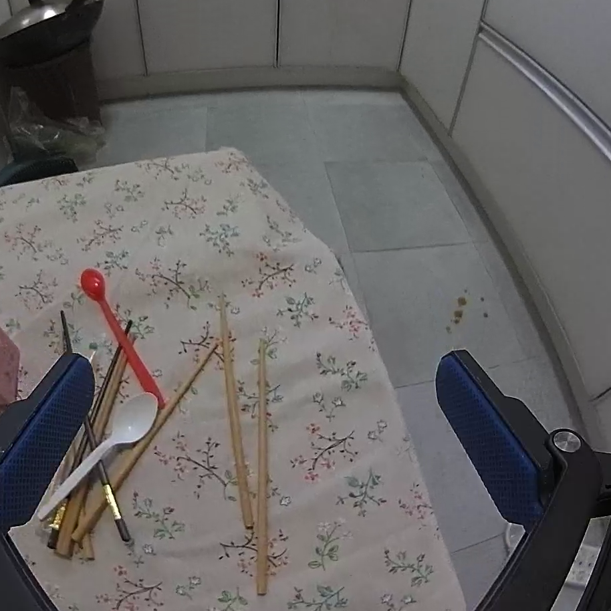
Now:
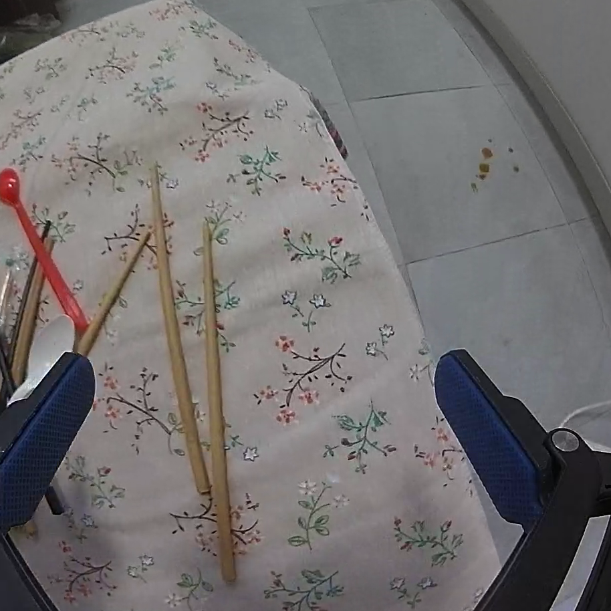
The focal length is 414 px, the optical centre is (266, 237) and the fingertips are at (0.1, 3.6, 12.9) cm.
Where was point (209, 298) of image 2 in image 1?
[262, 394]
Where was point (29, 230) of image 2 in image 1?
[113, 324]
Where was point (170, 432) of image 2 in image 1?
[226, 484]
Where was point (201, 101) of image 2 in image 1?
[259, 251]
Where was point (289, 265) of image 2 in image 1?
[318, 377]
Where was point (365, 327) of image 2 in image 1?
[368, 421]
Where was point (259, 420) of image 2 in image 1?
[293, 478]
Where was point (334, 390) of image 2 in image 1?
[345, 460]
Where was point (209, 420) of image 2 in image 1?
[257, 477]
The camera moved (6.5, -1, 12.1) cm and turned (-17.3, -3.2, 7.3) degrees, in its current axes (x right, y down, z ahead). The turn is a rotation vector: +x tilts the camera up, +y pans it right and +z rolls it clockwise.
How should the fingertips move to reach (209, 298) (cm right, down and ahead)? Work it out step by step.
Same point in image 1: (262, 394)
Lens distortion: small
With the camera's turn undone = (262, 394) rotated by (17.3, 3.2, -7.3) degrees = (296, 260)
Shift in x = 296 - 209 = 87 px
Pixels from centre = 296 - 266 = 30 px
Depth = (focal length * move right - pixels from centre * move ahead) / shift = (414 * 6.5 - 30 * 12.1) / 87 = (2691 - 363) / 87 = 2328 / 87 = 26.8 cm
Right of the camera = (x - centre x) * depth / focal length = (209 - 266) * 26.8 / 414 = -3.7 cm
Down from the camera = (y - centre y) * depth / focal length = (298 - 237) * 26.8 / 414 = 3.9 cm
Offset = (right, down, depth) - fingertips = (-3.7, 3.9, 26.8) - (0.1, 3.6, 12.9) = (-3.8, 0.3, 13.9) cm
Would closing now pinch that exact spot? no
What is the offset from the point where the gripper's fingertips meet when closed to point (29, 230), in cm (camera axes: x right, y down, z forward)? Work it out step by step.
Same point in image 1: (113, 324)
Lens distortion: too large to triangulate
Estimated depth ~ 30.0 cm
Right of the camera ~ -19.6 cm
Down from the camera ~ -0.6 cm
Offset = (right, down, depth) - fingertips = (-19.6, -0.6, 30.0) - (0.1, 3.6, 12.9) = (-19.7, -4.2, 17.1) cm
Would closing now pinch that exact spot? no
